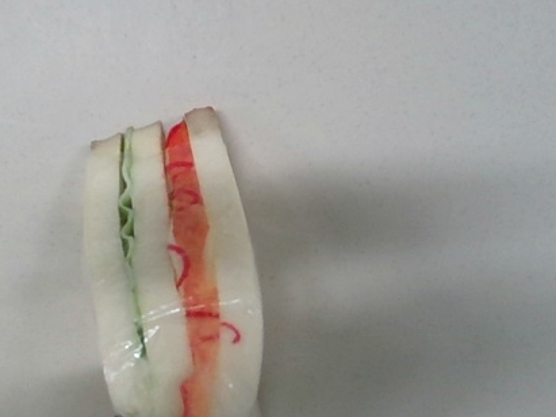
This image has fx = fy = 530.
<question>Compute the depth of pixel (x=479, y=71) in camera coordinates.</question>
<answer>Approx. 20.7 cm.</answer>
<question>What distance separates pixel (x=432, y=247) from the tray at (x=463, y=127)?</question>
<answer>Approx. 4.7 cm.</answer>
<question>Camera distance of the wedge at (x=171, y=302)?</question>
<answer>Approx. 14.0 cm.</answer>
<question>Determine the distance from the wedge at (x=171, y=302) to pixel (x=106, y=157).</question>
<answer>Approx. 6.6 cm.</answer>
